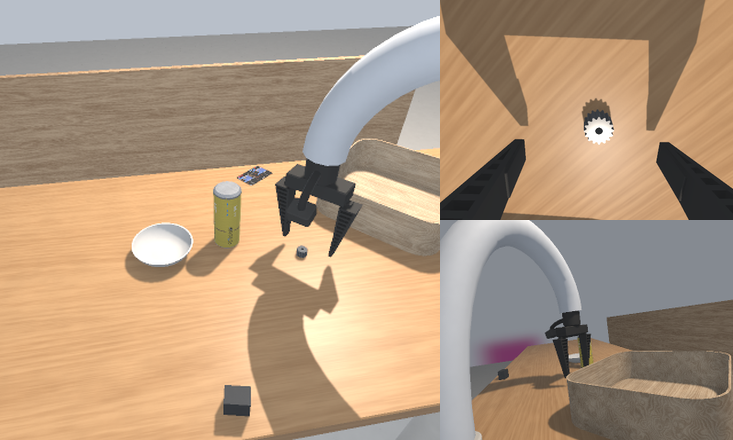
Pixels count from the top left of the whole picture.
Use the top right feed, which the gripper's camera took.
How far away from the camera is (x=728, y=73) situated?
0.486 ft

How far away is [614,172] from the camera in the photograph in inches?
6.98

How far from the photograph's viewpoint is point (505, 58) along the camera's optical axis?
142mm

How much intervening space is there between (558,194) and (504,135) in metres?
0.072

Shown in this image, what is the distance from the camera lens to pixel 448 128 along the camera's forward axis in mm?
160

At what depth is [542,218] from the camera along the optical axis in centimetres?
19.6

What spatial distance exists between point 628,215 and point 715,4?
18.3cm

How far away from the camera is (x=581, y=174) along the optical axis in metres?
0.178

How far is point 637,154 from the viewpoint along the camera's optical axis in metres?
0.171

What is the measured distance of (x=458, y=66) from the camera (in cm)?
14.3

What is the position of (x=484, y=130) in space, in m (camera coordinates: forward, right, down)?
(0.162, -0.082, 0.017)

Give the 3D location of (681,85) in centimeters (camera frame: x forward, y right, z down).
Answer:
(15.1, 6.9, -1.8)

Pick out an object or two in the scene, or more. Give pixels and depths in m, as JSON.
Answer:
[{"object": "gear", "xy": [597, 123], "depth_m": 0.144}]

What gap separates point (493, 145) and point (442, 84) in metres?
0.061
